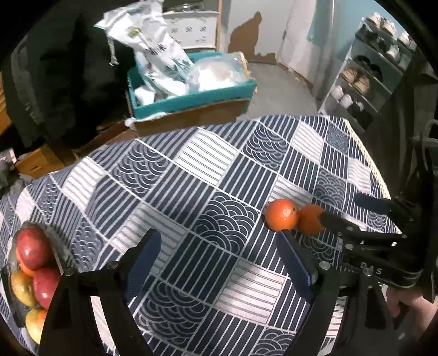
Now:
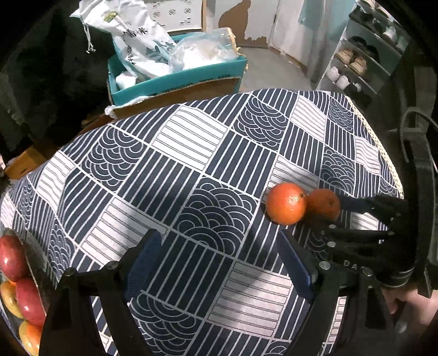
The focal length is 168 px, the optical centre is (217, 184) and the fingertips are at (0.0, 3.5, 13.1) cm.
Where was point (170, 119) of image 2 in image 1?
[191, 141]
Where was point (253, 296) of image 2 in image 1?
[252, 288]
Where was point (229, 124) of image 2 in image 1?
[239, 147]
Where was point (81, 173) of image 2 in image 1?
[111, 180]
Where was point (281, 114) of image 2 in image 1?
[283, 139]
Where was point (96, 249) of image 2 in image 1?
[125, 245]
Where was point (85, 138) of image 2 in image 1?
[114, 150]
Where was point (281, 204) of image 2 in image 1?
[277, 215]
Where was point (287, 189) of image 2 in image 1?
[282, 203]
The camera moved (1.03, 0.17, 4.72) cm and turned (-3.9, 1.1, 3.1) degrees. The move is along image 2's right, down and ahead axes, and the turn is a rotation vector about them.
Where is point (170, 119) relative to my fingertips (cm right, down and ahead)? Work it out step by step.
Same point in image 1: (191, 141)
Lens distortion: too large to triangulate
Depth ≈ 19.6 cm
Right of the camera ≈ -6.0 cm
Down from the camera ≈ -8.2 cm
From the fingertips = (right, down, depth) - fingertips = (-6.0, -8.2, 19.6) - (0.0, 3.5, 13.1) = (-6.0, -11.7, 6.5) cm
Would closing now pinch that exact spot? no
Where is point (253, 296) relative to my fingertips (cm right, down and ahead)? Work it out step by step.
Same point in image 1: (252, 288)
Lens distortion: too large to triangulate
Depth ≈ 14.1 cm
Right of the camera ≈ 3.7 cm
Down from the camera ≈ 11.4 cm
From the fingertips = (right, down, depth) - fingertips = (3.7, 11.4, 14.1) - (0.0, 3.5, 13.1) = (3.7, 7.9, 1.0) cm
Would closing now pinch that exact spot? no
